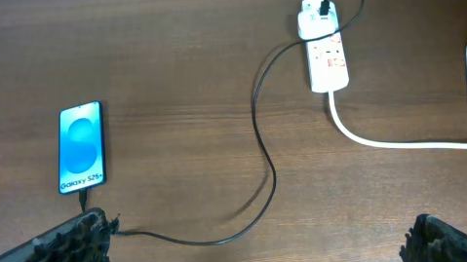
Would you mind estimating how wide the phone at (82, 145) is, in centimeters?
8 centimeters
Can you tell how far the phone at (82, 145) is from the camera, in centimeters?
54 centimeters
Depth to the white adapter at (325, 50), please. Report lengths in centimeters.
58 centimeters
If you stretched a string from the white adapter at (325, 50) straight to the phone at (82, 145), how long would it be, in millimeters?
457 millimeters
